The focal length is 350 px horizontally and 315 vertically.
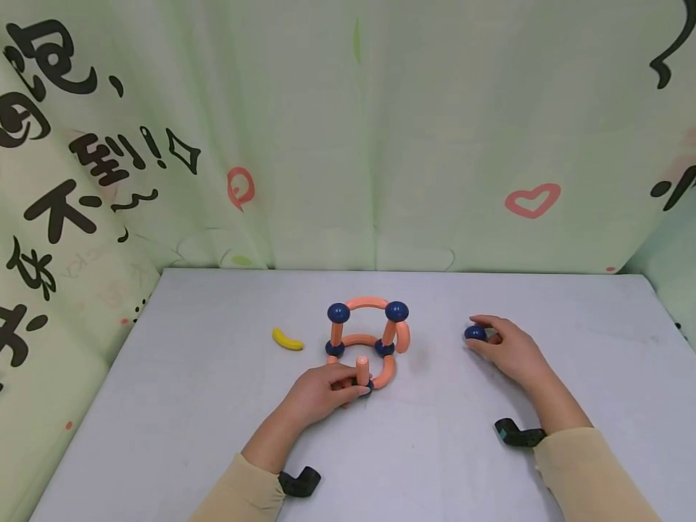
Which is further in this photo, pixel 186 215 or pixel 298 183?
pixel 186 215

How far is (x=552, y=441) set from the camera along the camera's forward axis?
481 millimetres

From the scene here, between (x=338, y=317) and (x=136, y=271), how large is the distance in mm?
442

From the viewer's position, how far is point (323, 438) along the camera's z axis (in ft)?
1.75

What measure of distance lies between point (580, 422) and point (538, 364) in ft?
0.29

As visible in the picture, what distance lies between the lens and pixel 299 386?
1.763 feet

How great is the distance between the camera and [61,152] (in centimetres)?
50.1

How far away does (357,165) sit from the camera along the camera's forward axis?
23.27 inches

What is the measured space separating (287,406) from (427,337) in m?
0.28

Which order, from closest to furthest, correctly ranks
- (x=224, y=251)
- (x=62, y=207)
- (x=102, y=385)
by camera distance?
1. (x=62, y=207)
2. (x=102, y=385)
3. (x=224, y=251)

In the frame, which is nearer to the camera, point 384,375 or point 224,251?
point 384,375

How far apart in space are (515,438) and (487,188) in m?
0.42

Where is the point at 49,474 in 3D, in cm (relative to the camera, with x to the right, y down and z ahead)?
(-45.1, 35.9, 48.9)

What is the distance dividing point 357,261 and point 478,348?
0.941 ft

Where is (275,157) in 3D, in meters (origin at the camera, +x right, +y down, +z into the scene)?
(-0.123, -0.194, 0.589)

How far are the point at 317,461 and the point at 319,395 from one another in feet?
0.33

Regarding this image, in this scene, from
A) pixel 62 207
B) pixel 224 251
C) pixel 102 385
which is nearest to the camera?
pixel 62 207

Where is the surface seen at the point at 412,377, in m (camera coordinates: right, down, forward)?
(0.105, 0.216, 0.604)

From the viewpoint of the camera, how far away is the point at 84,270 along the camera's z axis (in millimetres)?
573

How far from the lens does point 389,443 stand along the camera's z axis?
1.746ft

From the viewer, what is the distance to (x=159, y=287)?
0.74 meters

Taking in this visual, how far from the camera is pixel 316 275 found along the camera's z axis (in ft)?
2.52
